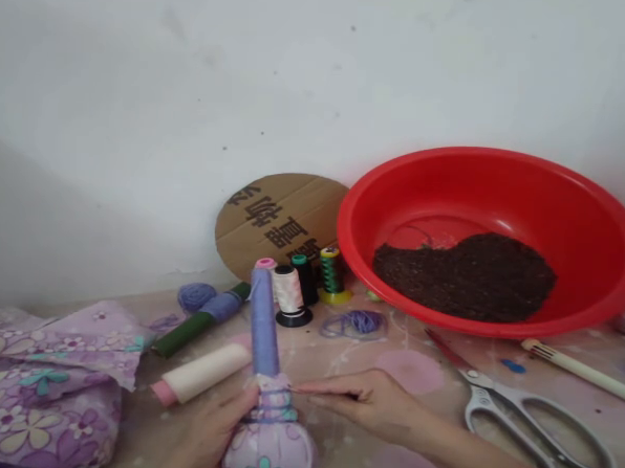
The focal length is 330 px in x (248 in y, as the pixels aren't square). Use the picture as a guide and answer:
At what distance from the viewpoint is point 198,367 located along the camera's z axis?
1.220 ft

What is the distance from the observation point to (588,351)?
42.6 cm

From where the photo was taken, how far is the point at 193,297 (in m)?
0.541

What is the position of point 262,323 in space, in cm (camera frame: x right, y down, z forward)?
(-5.7, 13.3, 35.0)

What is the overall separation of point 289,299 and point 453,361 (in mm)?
243

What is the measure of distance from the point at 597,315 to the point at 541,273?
0.135 m

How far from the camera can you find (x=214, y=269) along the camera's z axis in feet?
2.158

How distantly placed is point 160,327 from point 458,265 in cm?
52.5

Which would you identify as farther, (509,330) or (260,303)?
(509,330)

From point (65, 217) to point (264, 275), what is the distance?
0.442m

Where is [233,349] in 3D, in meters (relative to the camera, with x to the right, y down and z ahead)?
(-0.106, 0.206, 0.412)

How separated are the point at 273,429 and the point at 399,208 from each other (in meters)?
0.450

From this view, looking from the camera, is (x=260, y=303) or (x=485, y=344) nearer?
(x=260, y=303)

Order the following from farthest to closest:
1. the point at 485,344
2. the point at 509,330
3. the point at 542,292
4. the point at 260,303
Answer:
the point at 542,292
the point at 485,344
the point at 509,330
the point at 260,303

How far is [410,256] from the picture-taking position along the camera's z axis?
59.4 centimetres

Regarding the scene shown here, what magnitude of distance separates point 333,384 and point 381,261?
13.30 inches

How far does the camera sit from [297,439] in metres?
0.253

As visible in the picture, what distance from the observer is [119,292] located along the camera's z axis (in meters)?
0.595

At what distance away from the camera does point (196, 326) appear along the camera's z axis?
47.5 centimetres

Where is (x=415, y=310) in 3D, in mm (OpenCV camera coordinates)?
(124, 127, 409)

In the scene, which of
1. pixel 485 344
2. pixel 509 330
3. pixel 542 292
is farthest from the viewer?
pixel 542 292

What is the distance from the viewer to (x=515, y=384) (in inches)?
14.67

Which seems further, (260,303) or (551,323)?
(551,323)
